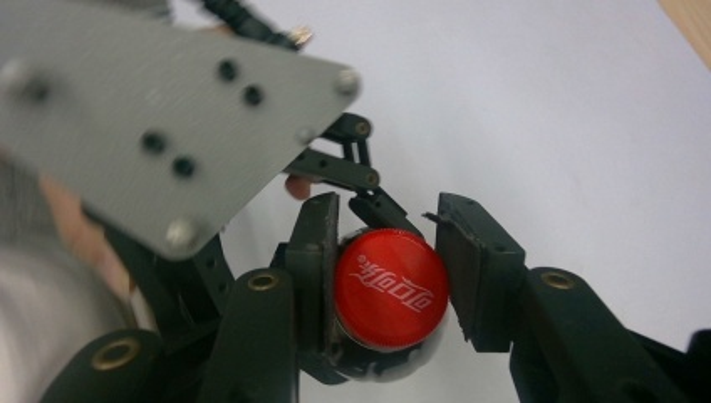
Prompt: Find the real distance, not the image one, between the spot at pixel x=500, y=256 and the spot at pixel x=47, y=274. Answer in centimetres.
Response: 34.5 cm.

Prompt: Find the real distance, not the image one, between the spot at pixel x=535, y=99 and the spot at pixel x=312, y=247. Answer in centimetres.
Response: 33.3 cm.

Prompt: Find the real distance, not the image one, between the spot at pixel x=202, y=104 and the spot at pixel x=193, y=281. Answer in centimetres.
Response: 6.7 cm.

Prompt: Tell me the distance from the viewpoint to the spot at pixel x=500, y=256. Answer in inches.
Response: 3.5 in.

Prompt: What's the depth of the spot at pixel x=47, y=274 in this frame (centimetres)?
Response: 28.7 cm.

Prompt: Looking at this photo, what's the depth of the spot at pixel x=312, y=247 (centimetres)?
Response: 9.1 cm.

